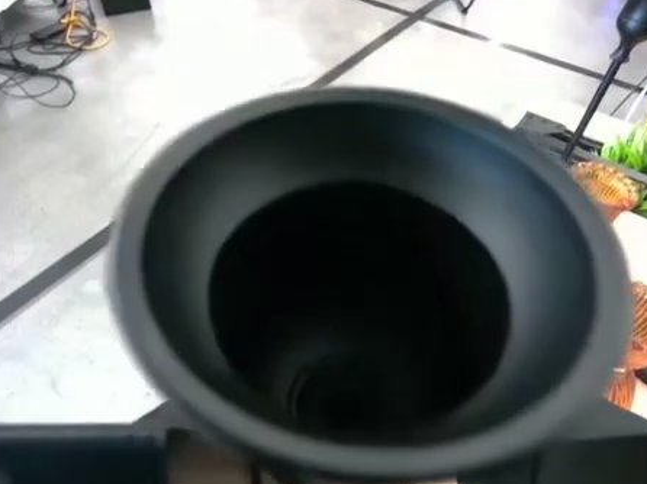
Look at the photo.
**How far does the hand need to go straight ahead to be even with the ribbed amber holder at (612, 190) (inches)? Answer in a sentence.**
Looking down the gripper's axis, the fingertips are behind the ribbed amber holder at (612, 190) by 6.0 inches.

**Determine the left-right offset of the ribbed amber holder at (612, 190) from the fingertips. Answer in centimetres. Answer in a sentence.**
For the fingers to line up with the ribbed amber holder at (612, 190), the hand should shift 14.7 centimetres right.

